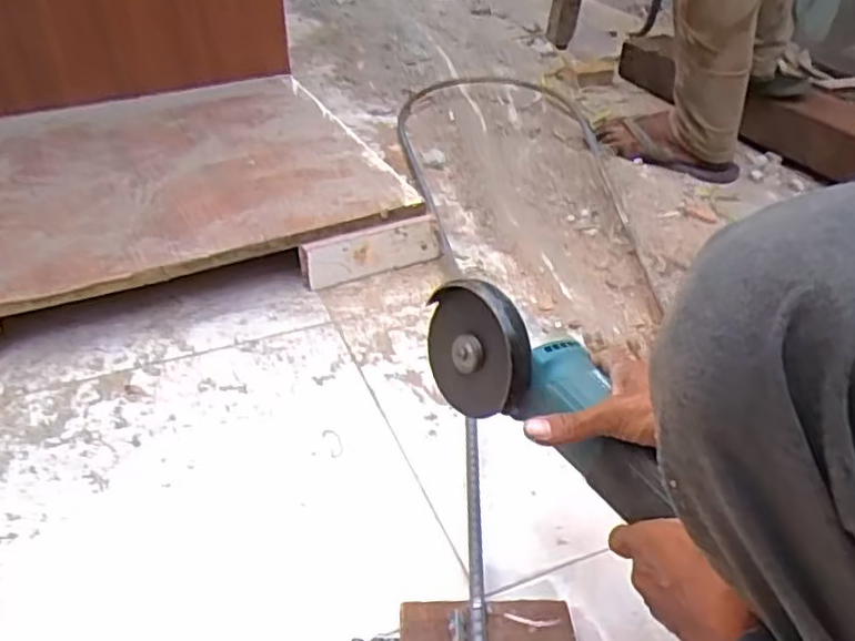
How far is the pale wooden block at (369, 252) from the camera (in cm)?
95.0
